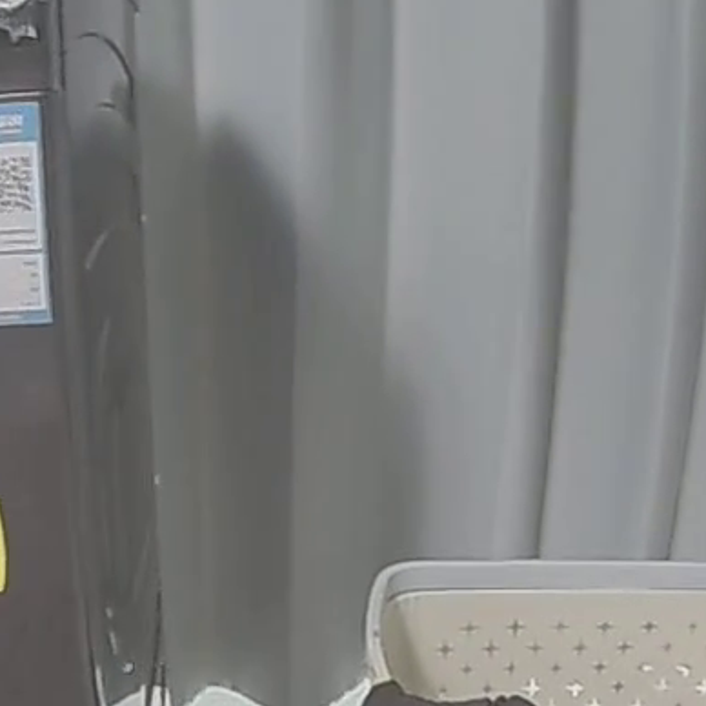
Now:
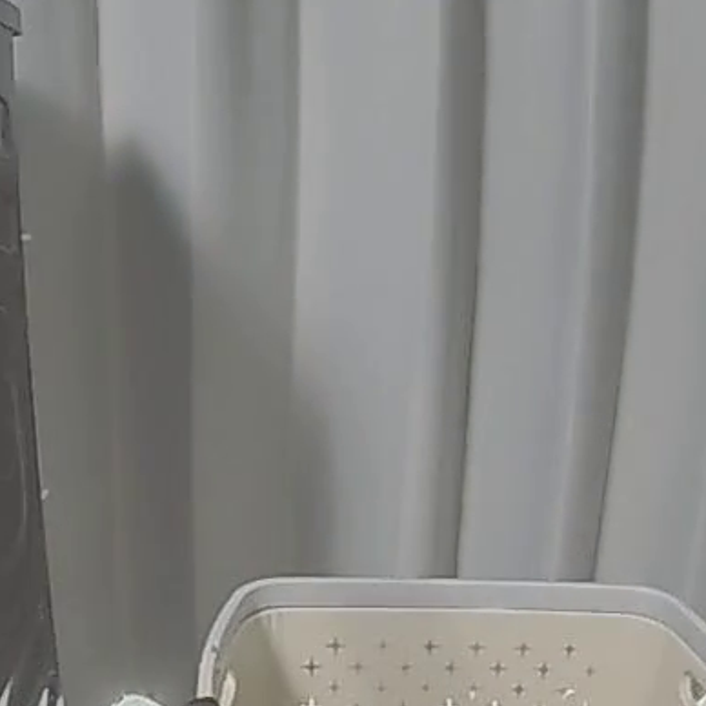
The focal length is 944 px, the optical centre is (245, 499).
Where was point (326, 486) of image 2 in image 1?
[418, 472]
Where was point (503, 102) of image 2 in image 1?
[596, 91]
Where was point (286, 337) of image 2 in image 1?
[379, 322]
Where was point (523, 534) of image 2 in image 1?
[608, 517]
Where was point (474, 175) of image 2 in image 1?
[568, 163]
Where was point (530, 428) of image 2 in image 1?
[618, 412]
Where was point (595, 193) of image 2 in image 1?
[688, 182]
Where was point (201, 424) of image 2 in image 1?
[301, 409]
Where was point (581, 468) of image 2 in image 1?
[666, 451]
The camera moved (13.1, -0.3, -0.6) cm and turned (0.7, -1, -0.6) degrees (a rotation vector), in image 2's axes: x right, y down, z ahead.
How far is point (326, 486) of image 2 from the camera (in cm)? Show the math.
In image 1: (418, 472)
Lens distortion: small
With the camera's turn undone = (418, 472) rotated by (-0.7, 1, 0.6) degrees = (435, 485)
Disparity in x = 435 − 326 = 109 px
Pixels from centre = 435 − 245 = 190 px
Depth = (focal length × move right − pixels from centre × move ahead) / disparity = (944 × 13.1 − 190 × (-0.6)) / 109 = (12366.4 − (-114)) / 109 = 12480.4 / 109 = 114.5 cm
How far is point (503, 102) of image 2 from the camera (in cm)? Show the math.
In image 1: (596, 91)
Lens distortion: too large to triangulate
Estimated depth ≈ 98.7 cm
